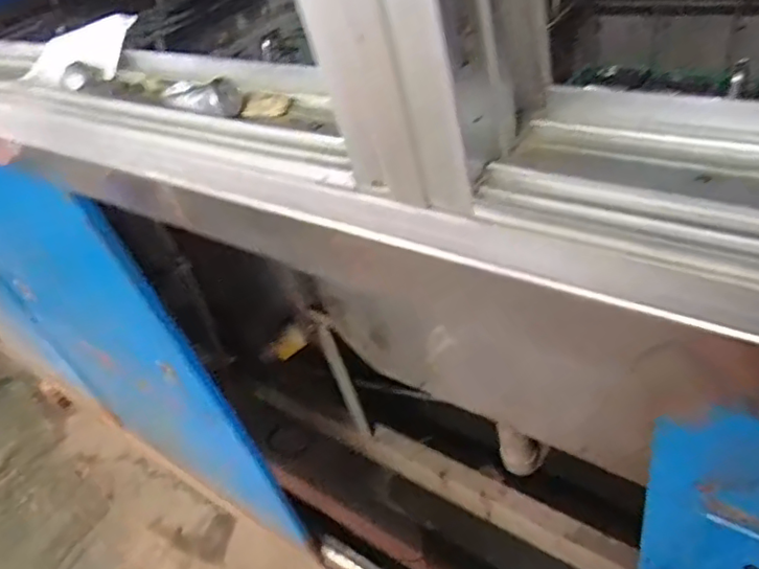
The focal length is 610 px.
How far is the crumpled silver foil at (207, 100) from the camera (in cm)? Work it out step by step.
Edges: (162, 91), (243, 105)
True span ~ 6.0 cm
Apparent span = sqrt((243 - 162)**2 + (105 - 91)**2) = 82 px
Depth = focal length * true span / apparent span = 610 * 6.0 / 82 = 44.6 cm
